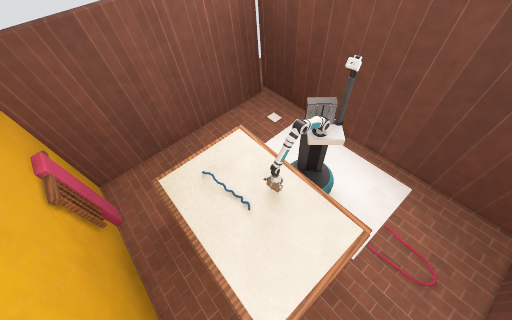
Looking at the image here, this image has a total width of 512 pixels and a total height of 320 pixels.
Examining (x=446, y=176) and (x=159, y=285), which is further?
(x=446, y=176)

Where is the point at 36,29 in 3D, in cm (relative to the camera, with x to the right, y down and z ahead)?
(-190.4, -113.2, 189.0)

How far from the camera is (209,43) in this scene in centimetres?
299.4

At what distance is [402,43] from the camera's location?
7.027 ft

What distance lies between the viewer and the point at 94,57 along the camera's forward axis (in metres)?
2.262

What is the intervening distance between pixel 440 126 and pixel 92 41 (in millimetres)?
3679

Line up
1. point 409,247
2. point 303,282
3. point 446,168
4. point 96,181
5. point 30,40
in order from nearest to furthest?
point 303,282, point 30,40, point 409,247, point 446,168, point 96,181

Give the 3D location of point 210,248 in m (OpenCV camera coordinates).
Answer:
(-0.377, 0.733, 1.803)

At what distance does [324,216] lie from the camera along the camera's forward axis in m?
1.893

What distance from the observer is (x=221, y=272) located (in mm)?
1688

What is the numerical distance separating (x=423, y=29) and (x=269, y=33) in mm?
2137

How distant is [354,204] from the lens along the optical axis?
106.46 inches

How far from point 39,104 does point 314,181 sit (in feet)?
9.965

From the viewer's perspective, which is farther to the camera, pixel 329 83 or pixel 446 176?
pixel 329 83

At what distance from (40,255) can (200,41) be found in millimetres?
2729

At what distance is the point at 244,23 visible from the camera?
10.391 ft

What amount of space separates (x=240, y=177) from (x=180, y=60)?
1829 millimetres

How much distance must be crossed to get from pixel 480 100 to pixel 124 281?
142.08 inches

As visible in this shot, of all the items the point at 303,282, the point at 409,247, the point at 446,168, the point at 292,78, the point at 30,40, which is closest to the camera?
the point at 303,282

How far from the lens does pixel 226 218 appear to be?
1952 millimetres

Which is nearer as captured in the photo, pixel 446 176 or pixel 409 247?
pixel 409 247

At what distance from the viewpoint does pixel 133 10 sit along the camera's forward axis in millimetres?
2249

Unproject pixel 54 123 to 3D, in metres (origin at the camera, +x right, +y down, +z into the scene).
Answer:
(-2.186, -0.396, 2.364)
